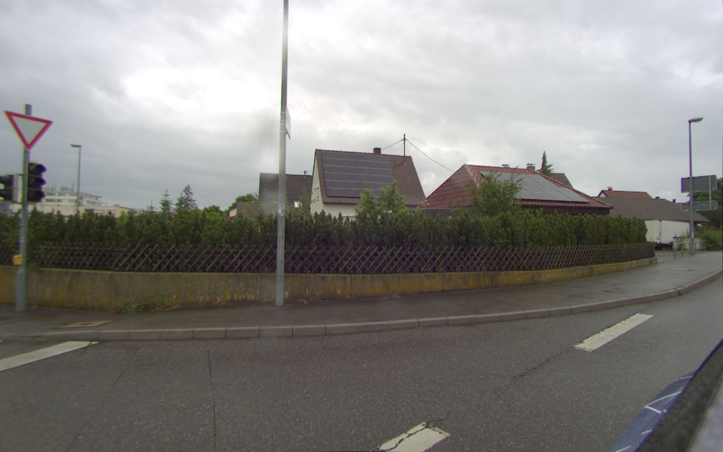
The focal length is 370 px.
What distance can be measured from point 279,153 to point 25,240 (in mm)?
6505

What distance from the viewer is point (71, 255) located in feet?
28.5

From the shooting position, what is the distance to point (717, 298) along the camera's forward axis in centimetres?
800

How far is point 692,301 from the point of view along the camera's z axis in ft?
25.2

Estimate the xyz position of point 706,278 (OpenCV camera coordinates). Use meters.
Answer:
(9.50, 1.48, 10.14)

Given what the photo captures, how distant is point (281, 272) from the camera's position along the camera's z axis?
7.26m

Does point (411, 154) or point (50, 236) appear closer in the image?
point (50, 236)

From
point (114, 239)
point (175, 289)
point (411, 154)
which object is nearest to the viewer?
point (175, 289)

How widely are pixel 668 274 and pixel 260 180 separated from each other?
47.4 metres

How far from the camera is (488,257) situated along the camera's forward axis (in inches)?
366

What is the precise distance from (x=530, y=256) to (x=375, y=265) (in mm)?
4120

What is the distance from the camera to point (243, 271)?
7.86 meters

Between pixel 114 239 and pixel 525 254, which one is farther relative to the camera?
pixel 525 254

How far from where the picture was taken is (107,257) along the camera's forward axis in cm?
823

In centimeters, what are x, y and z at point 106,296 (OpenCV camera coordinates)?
(-521, 150, 778)

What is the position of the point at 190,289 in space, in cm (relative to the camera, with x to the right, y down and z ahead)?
(-345, 135, 774)

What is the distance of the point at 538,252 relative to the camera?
9359mm

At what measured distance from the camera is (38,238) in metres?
8.70

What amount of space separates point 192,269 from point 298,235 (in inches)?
97.0

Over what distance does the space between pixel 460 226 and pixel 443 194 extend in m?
14.3

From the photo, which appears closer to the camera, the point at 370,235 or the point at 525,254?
the point at 370,235

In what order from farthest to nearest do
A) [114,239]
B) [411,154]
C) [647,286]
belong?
1. [411,154]
2. [647,286]
3. [114,239]

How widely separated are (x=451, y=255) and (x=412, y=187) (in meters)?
25.0
